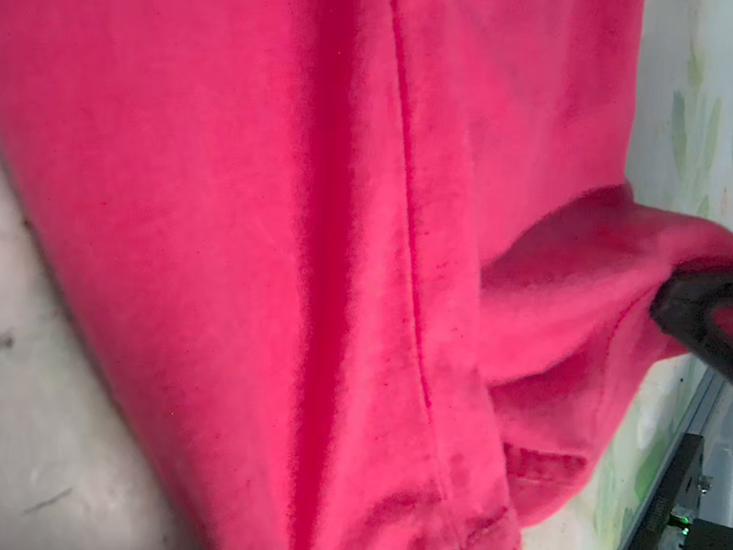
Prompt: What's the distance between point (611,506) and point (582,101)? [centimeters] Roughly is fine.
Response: about 20 centimeters

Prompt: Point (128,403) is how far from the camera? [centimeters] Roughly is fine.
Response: about 6 centimeters

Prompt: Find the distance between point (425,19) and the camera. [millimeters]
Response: about 99 millimeters

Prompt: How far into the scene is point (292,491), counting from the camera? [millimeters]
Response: about 86 millimeters

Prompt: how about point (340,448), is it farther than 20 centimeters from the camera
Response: no

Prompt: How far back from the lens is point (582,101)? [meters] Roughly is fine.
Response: about 0.17 meters

